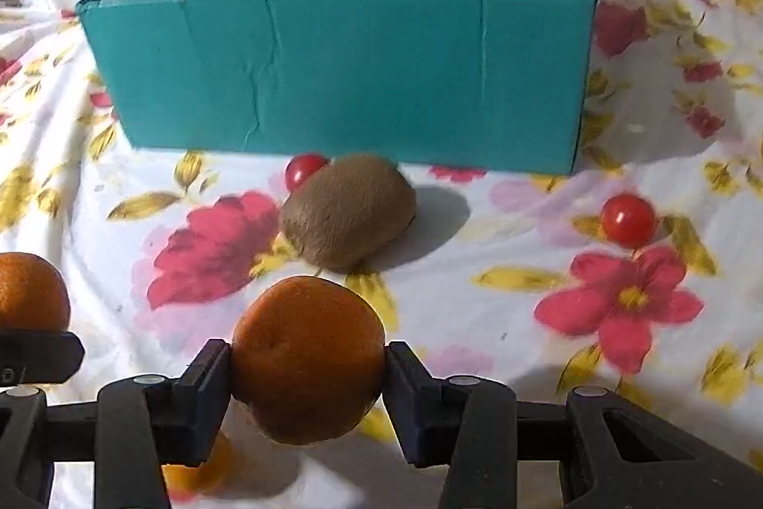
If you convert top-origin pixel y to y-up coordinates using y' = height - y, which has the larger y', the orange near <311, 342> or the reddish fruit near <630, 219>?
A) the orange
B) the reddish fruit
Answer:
B) the reddish fruit
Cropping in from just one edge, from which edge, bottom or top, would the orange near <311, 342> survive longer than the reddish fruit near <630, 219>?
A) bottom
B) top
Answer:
B) top
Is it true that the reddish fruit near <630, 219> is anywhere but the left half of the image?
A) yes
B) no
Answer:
A) yes
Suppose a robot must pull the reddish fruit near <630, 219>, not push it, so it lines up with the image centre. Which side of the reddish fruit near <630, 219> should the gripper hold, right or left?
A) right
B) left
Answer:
B) left
